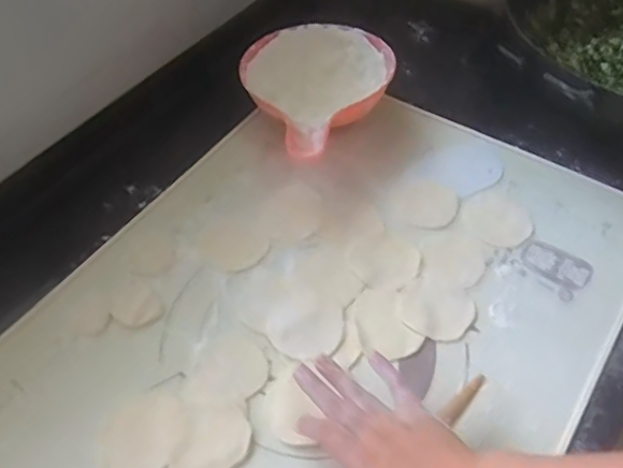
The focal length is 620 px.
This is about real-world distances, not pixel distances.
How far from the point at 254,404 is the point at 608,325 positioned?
31.2 cm

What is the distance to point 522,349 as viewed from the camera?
1.756 feet

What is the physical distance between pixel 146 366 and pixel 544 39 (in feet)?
1.928

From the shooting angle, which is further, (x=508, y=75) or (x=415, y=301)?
(x=508, y=75)

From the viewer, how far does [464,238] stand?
606 millimetres

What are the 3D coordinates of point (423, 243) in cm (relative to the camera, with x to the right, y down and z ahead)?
(10.9, 0.9, 60.5)

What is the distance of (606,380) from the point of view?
515mm

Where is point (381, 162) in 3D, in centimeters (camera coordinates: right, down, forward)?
(7.6, -7.8, 67.8)

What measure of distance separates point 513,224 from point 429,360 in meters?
0.176

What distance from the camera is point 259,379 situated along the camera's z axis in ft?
1.712

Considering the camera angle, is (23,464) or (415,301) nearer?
(23,464)

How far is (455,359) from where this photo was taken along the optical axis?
0.538 m

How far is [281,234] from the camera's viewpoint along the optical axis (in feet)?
2.033

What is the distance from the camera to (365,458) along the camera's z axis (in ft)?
1.384

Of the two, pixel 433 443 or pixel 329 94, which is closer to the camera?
pixel 433 443

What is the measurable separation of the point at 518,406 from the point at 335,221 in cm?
24.2

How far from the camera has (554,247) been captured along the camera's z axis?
1.965 feet

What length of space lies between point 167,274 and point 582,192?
42.4cm

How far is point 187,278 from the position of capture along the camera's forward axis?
58.7 centimetres

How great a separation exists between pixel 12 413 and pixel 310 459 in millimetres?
249

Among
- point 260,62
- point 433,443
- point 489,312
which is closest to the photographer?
point 433,443

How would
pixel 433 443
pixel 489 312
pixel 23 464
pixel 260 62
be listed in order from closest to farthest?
1. pixel 433 443
2. pixel 23 464
3. pixel 489 312
4. pixel 260 62

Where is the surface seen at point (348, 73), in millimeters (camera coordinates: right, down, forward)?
(42, -184, 715)
